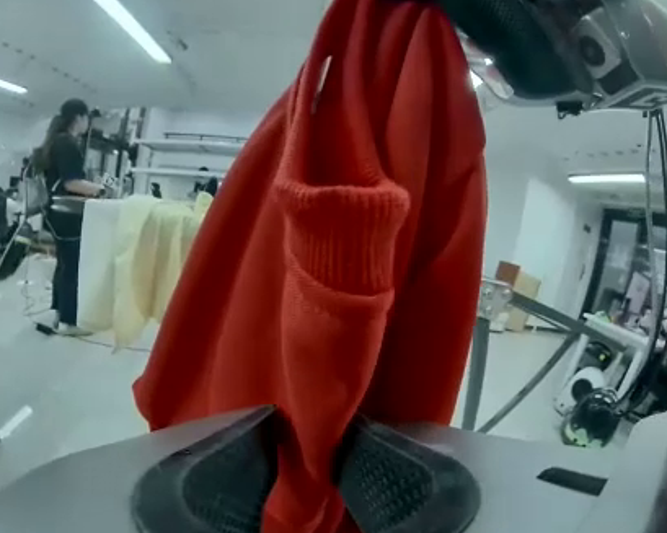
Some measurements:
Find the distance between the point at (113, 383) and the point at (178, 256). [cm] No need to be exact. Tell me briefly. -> Measured in 3D, the distance from the point at (113, 383) to the point at (178, 256) is 130cm.
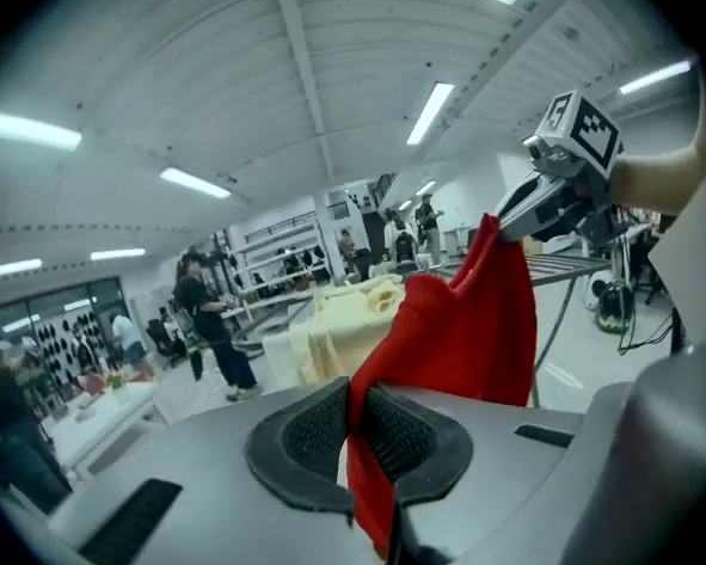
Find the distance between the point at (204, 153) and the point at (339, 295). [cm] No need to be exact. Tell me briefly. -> Measured in 3D, the distance from the point at (204, 153) to the point at (339, 295) is 266cm.
